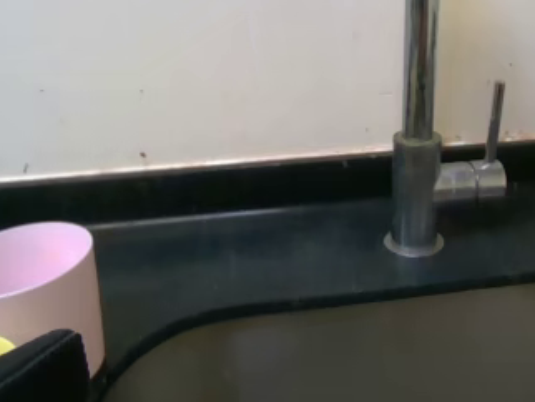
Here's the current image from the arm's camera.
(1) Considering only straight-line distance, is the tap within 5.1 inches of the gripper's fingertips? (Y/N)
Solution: N
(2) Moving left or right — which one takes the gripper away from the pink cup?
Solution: right
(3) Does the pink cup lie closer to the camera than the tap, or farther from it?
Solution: closer
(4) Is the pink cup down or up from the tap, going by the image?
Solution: down
